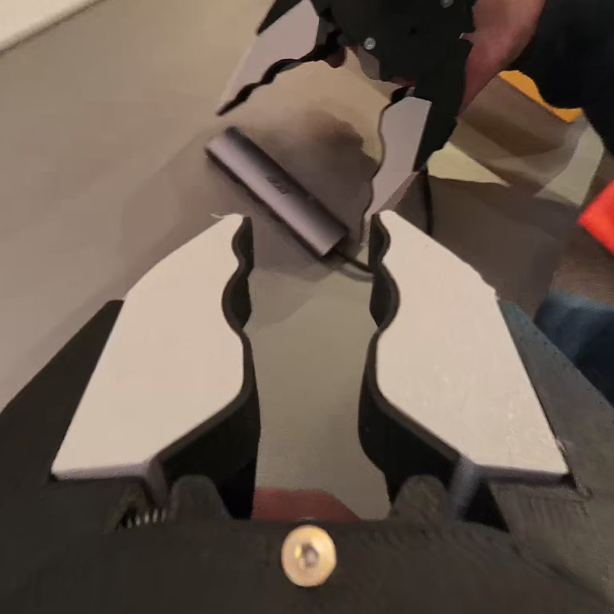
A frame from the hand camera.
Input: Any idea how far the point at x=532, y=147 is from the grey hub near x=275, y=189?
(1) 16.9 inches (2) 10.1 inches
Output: (2)
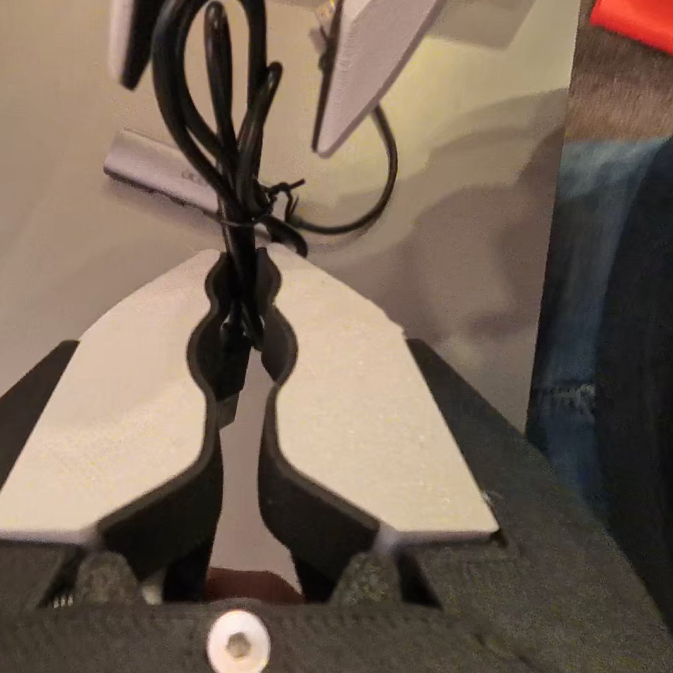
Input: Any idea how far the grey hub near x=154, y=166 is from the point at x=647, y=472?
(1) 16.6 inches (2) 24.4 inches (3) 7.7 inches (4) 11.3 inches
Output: (4)
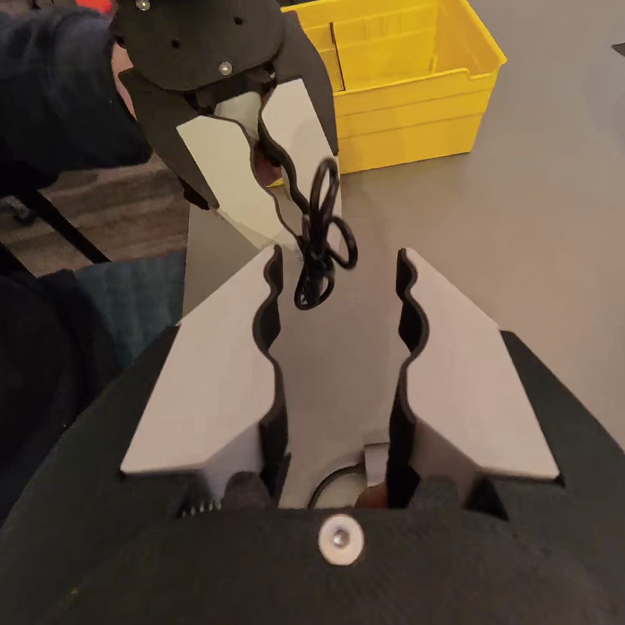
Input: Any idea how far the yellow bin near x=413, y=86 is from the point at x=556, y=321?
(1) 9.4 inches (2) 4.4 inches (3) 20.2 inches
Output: (1)
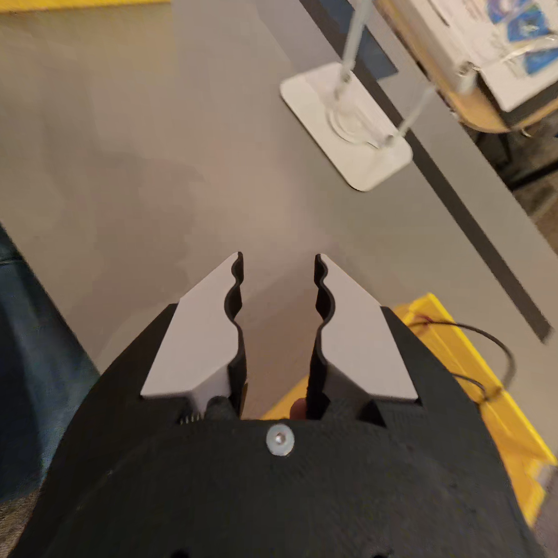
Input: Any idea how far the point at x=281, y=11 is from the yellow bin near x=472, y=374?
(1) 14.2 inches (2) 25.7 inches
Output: (2)
